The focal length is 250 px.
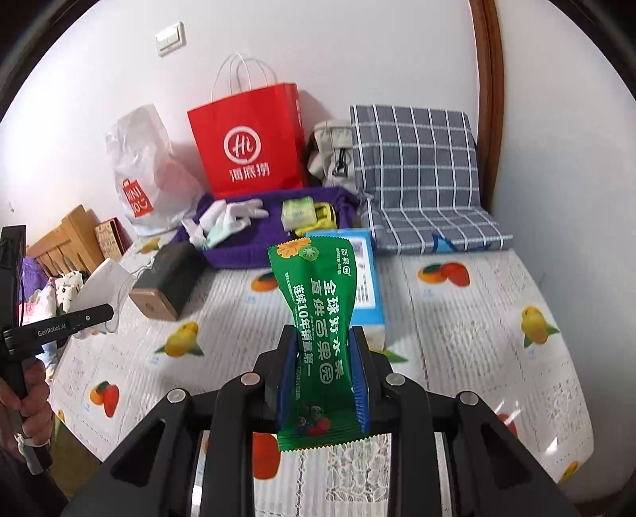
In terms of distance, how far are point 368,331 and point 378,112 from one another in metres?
0.39

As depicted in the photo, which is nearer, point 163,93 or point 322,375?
point 322,375

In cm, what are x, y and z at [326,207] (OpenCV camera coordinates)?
(0.5, -11.2, 42.9)

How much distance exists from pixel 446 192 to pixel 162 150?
618mm

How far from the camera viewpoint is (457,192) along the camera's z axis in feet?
1.41

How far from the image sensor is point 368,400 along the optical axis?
0.217 feet

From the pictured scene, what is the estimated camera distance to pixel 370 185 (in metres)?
0.43

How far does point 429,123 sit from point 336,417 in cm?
50.5

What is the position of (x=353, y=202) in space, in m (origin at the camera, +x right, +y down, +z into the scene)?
(0.060, -0.135, 0.471)

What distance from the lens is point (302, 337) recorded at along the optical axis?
111mm

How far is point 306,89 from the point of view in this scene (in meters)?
0.47

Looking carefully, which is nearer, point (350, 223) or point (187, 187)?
point (350, 223)

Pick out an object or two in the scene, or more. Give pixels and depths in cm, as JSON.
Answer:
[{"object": "green snack packet", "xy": [318, 314], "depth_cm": 11.9}, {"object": "checked cushion", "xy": [417, 170], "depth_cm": 42.0}]

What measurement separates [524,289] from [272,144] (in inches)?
21.13

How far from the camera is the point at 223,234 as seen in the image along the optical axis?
0.41 metres

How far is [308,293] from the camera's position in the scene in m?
0.13

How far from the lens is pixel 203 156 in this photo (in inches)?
18.53

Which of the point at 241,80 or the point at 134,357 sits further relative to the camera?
the point at 241,80
